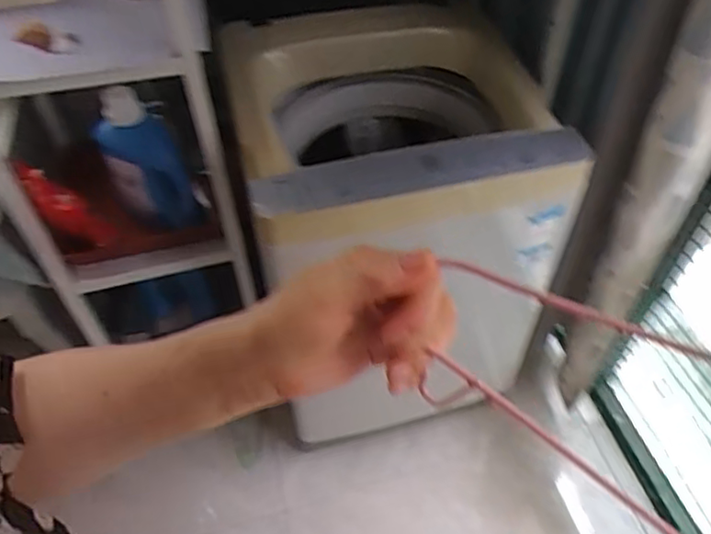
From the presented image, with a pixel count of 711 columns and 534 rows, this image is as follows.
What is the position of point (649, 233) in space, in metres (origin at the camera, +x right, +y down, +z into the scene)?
(0.522, -0.058, 1.001)

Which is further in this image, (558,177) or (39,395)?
(558,177)

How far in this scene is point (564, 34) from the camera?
1.021 metres

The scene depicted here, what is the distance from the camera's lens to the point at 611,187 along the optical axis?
1112 mm

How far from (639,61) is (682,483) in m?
0.942

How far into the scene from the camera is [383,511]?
1.390 meters

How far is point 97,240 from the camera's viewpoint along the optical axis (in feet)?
3.878

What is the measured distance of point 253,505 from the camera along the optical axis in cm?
138.4

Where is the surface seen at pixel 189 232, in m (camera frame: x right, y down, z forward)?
(-0.334, -0.070, 1.213)

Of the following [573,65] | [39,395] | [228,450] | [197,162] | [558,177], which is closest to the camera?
[39,395]

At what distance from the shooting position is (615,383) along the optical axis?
4.723ft

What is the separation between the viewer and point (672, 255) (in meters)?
1.096

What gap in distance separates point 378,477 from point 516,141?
0.900 m

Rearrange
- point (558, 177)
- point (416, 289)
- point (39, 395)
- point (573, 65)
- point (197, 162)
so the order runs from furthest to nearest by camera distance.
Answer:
point (197, 162), point (573, 65), point (558, 177), point (39, 395), point (416, 289)

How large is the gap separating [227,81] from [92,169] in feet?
1.288

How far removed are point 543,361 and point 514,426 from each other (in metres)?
0.206

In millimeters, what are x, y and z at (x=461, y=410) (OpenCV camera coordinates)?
(262, 351, 1439)

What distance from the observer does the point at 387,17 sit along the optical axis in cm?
106.8

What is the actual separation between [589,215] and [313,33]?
25.75 inches

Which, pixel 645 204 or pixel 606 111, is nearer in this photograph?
pixel 645 204

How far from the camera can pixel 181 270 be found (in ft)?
3.831

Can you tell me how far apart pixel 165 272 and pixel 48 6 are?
1.606 feet

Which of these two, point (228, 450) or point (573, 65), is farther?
point (228, 450)
